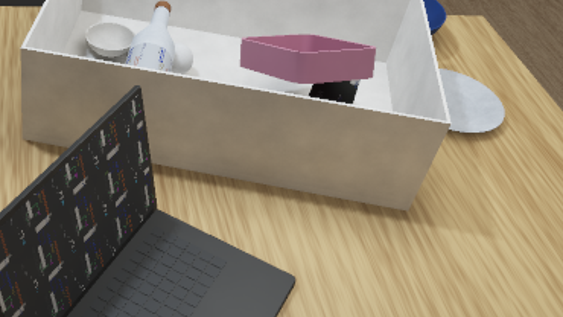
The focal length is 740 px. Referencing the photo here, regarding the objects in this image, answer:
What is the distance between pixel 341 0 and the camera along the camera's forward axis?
1394mm

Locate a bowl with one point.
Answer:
[110,38]

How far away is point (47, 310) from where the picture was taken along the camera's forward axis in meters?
0.832

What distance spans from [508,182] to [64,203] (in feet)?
2.491

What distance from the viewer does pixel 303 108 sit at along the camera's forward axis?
106.0cm

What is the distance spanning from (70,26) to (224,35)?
0.297m

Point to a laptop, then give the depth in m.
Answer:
(124, 297), 0.918 m

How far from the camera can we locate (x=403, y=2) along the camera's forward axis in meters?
1.397

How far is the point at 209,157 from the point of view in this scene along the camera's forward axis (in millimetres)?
1122

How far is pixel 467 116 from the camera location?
4.584ft

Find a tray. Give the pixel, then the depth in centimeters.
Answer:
(308, 63), 110.4 centimeters

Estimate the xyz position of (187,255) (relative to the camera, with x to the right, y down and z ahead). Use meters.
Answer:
(-0.125, 0.130, 0.995)

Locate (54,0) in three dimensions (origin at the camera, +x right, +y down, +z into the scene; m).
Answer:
(-0.358, -0.252, 1.141)

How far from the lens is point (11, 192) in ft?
3.342

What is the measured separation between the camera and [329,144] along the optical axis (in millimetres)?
1100

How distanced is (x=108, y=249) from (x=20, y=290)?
0.585 ft
